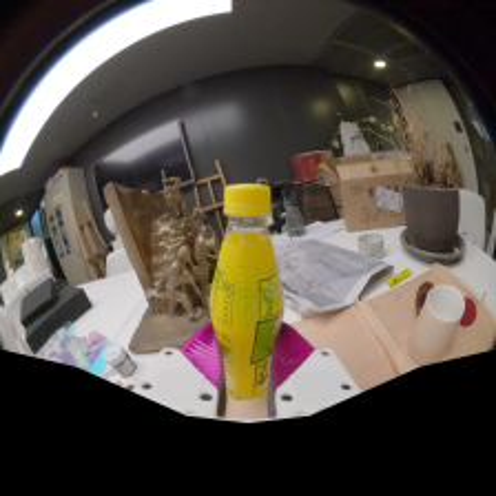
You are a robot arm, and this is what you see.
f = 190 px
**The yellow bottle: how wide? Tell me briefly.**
I'd say 4.2 cm.

